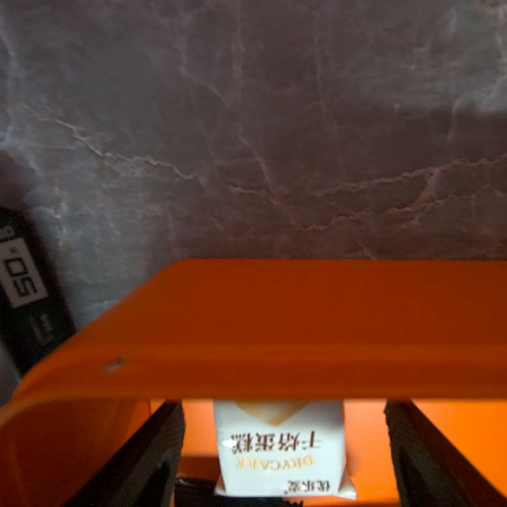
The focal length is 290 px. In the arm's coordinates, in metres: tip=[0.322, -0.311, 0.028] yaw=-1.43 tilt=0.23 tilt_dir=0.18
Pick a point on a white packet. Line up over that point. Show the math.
White packet: at (282, 440)
Spot straight below the gripper: (286, 412)
Gap right in the image ≈ -0.001 m
Gap up in the image ≈ -0.007 m
Image right, in the arm's axes = (cos(yaw), sin(yaw)) = (cos(-1.43), sin(-1.43)) = (0.140, -0.990)
Image up, in the arm's axes = (-sin(yaw), cos(yaw)) = (0.990, 0.140)
Move = gap right × image right + gap up × image up = -0.001 × (0.140, -0.990) + (-0.007) × (0.990, 0.140) = (-0.007, 0.000) m
Goal = tip + move = (0.322, -0.311) + (-0.007, 0.000) = (0.315, -0.311) m
Length of the move = √((-0.007)² + 0.000²) = 0.007 m
Lined up before moving (within 0.02 m)? 0.007 < 0.02, so yes
